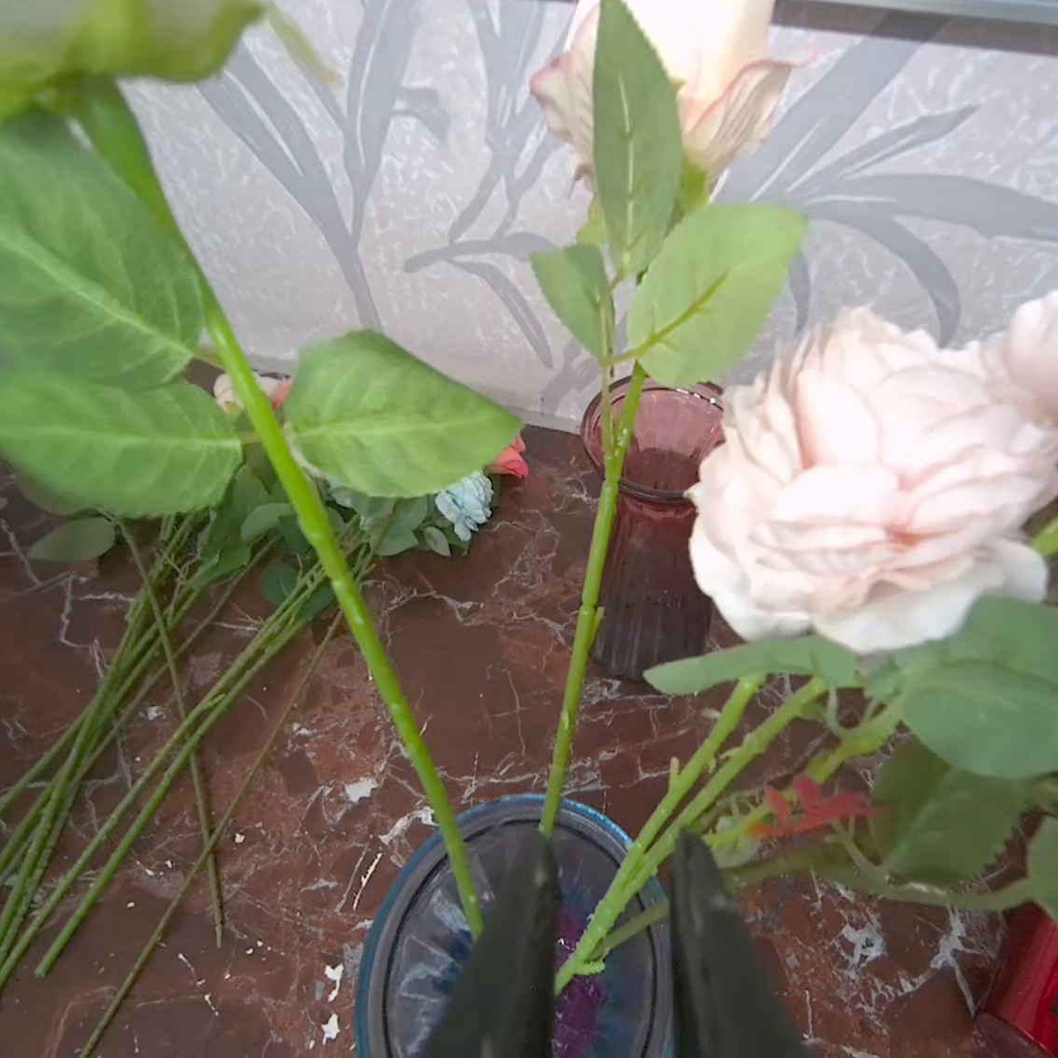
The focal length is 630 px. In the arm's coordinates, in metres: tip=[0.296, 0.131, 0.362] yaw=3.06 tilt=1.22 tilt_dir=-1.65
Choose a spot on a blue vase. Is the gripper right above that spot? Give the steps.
Blue vase: pixel (612, 1013)
Spot straight below the gripper: (597, 1016)
Error right in the picture ≈ 0.005 m
Error up in the picture ≈ 0.000 m
Picture right, in the arm's axes = (cos(yaw), sin(yaw)) = (cos(3.06), sin(3.06)) = (-0.997, 0.082)
Picture up, in the arm's axes = (-sin(yaw), cos(yaw)) = (-0.082, -0.997)
Move = error right × picture right + error up × picture up = 0.005 × (-0.997, 0.082) + 0.000 × (-0.082, -0.997) = (-0.005, 0.000) m
New position = tip + move = (0.296, 0.131) + (-0.005, 0.000) = (0.291, 0.131) m
Distance to move = √((-0.005)² + 0.000²) = 0.005 m
Lined up (within 0.02 m)? 0.005 < 0.02, so yes
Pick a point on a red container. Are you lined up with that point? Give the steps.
Red container: pixel (1043, 1005)
Spot straight below the gripper: (597, 1016)
Error right in the picture ≈ 0.241 m
Error up in the picture ≈ 0.018 m
Picture right, in the arm's axes = (cos(yaw), sin(yaw)) = (cos(3.06), sin(3.06)) = (-0.997, 0.082)
Picture up, in the arm's axes = (-sin(yaw), cos(yaw)) = (-0.082, -0.997)
Move = error right × picture right + error up × picture up = 0.241 × (-0.997, 0.082) + 0.018 × (-0.082, -0.997) = (-0.242, 0.002) m
New position = tip + move = (0.296, 0.131) + (-0.242, 0.002) = (0.054, 0.133) m
Distance to move = √((-0.242)² + 0.002²) = 0.242 m
Lined up (within 0.02 m)? 0.242 ≥ 0.02, so no
